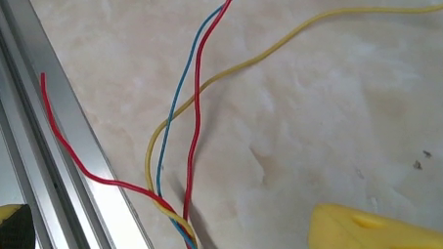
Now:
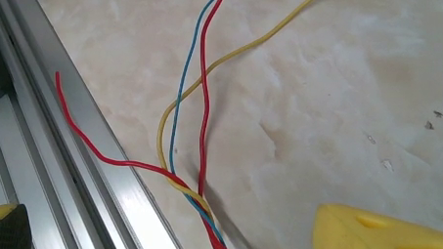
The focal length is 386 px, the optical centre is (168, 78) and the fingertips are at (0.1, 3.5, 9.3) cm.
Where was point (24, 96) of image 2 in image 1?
[7, 92]
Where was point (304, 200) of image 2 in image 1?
[288, 231]
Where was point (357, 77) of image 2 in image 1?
[350, 108]
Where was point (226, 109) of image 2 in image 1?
[216, 129]
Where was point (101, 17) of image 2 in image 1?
[91, 15]
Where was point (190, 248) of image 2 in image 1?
out of view
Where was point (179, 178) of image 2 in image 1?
[165, 201]
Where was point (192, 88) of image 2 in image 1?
[185, 106]
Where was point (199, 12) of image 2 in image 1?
[196, 24]
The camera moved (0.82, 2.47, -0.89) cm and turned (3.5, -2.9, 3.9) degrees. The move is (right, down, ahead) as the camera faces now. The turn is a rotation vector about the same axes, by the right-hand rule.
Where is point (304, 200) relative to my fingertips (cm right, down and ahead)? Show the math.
Same point in image 1: (288, 231)
Lens distortion: small
Without the rotation = (288, 231) rotated by (-3.5, 2.9, -3.9) degrees = (325, 252)
Shift in y = 252 - 200 = 52 px
Pixels from centre = 252 - 78 = 174 px
Depth = (focal length * move down - pixels from centre * move ahead) / shift = (386 * 2.47 - 174 * (-0.89)) / 52 = (953.42 - (-154.86)) / 52 = 1108.28 / 52 = 21.3 cm
Right of the camera = (x - centre x) * depth / focal length = (304 - 168) * 21.3 / 386 = 7.5 cm
Down from the camera = (y - centre y) * depth / focal length = (200 - 78) * 21.3 / 386 = 6.7 cm
Offset = (right, down, depth) - fingertips = (7.5, 6.7, 21.3) - (0.1, 3.5, 9.3) = (7.4, 3.2, 12.0) cm
If I closed now, would that point be between the fingertips? no
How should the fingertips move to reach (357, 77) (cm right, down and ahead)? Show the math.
Same point in image 1: (350, 108)
Lens distortion: small
Without the rotation = (350, 108) rotated by (-3.5, 2.9, -3.9) degrees = (378, 119)
Shift in y = 119 - 77 = 42 px
Pixels from centre = 119 - 78 = 41 px
Depth = (focal length * move down - pixels from centre * move ahead) / shift = (386 * 2.47 - 41 * (-0.89)) / 42 = (953.42 - (-36.49)) / 42 = 989.91 / 42 = 23.6 cm
Right of the camera = (x - centre x) * depth / focal length = (357 - 168) * 23.6 / 386 = 11.6 cm
Down from the camera = (y - centre y) * depth / focal length = (77 - 78) * 23.6 / 386 = -0.1 cm
Offset = (right, down, depth) - fingertips = (11.6, -0.1, 23.6) - (0.1, 3.5, 9.3) = (11.5, -3.6, 14.3) cm
If I closed now, would that point be between the fingertips? no
